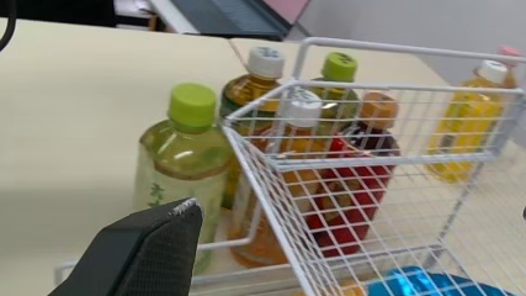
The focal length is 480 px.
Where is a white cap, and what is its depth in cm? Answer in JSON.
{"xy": [264, 62], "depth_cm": 38.6}
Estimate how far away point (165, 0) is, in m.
1.083
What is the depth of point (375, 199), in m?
0.405
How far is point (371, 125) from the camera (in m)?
0.392
